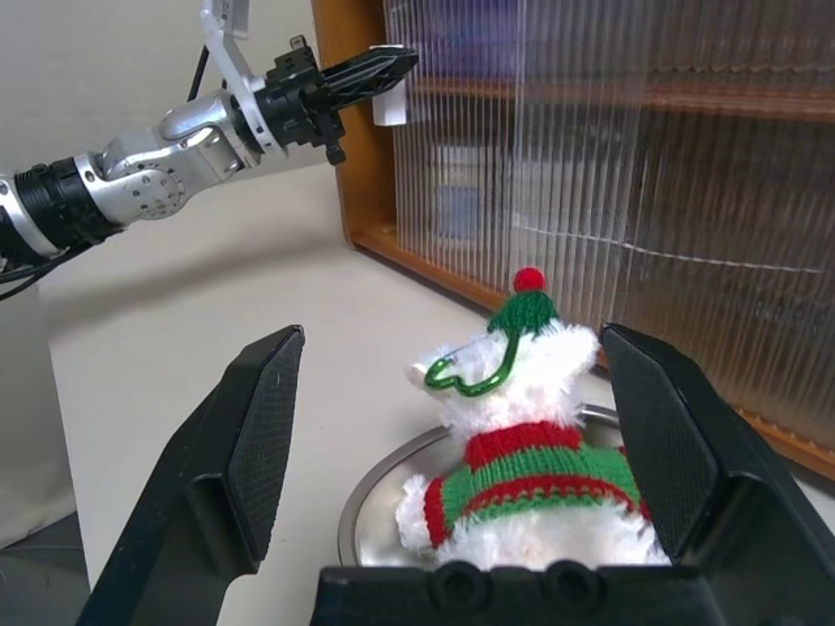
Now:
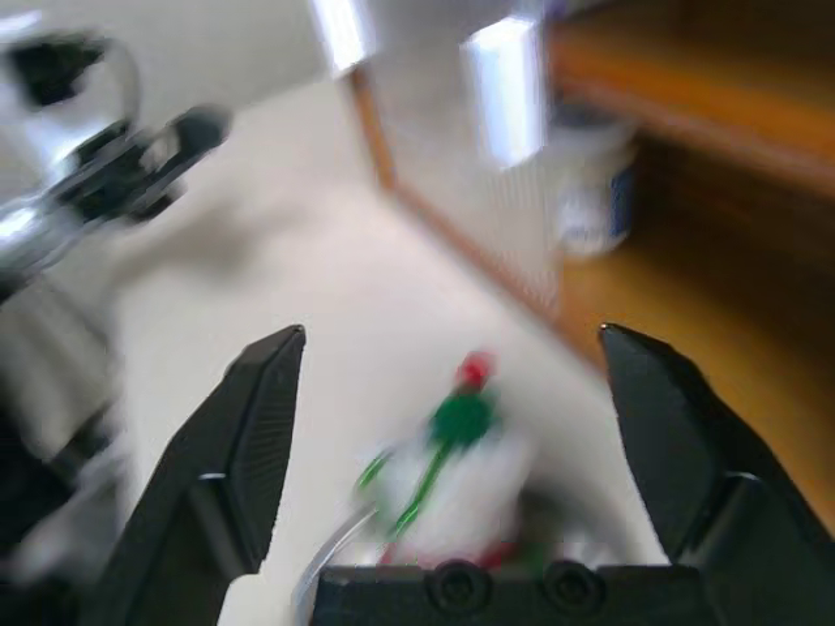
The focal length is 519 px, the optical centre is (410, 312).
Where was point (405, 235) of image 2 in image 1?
[384, 276]
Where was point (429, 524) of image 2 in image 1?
[510, 398]
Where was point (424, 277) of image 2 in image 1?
[409, 305]
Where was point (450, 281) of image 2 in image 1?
[435, 307]
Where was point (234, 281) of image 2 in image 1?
[209, 306]
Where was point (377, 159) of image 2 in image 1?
[359, 212]
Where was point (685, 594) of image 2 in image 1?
on the gripper
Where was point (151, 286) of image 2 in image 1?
[113, 309]
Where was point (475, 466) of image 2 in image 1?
[543, 353]
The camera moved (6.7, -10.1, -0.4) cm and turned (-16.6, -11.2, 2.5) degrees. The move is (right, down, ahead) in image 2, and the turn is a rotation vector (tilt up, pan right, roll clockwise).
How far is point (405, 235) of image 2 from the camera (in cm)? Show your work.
Same point in image 1: (384, 276)
Lens distortion: small
With the camera's turn undone = (384, 276) rotated by (16.6, 11.2, -2.5) degrees = (483, 115)
Parallax in y = 115 - 235 = -120 px
Pixels from centre = 115 - 312 = -197 px
Depth = (focal length * move down - pixels from centre * move ahead) / parallax = (519 * (-10.1) - (-197) * (-0.4)) / (-120) = (-5241.9 - 78.8) / (-120) = -5320.7 / (-120) = 44.3 cm
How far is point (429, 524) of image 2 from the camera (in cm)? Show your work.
Same point in image 1: (510, 398)
Lens distortion: small
With the camera's turn undone = (510, 398) rotated by (16.6, 11.2, -2.5) degrees = (621, 240)
Parallax in y = 240 - 524 = -284 px
Pixels from centre = 240 - 312 = -72 px
Depth = (focal length * move down - pixels from centre * move ahead) / parallax = (519 * (-10.1) - (-72) * (-0.4)) / (-284) = (-5241.9 - 28.8) / (-284) = -5270.7 / (-284) = 18.6 cm
